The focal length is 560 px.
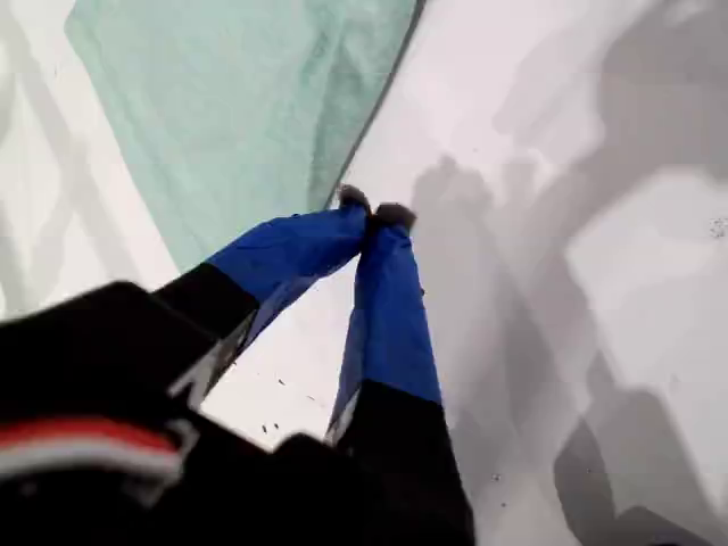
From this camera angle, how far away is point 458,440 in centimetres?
22.3

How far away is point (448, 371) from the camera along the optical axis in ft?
0.73
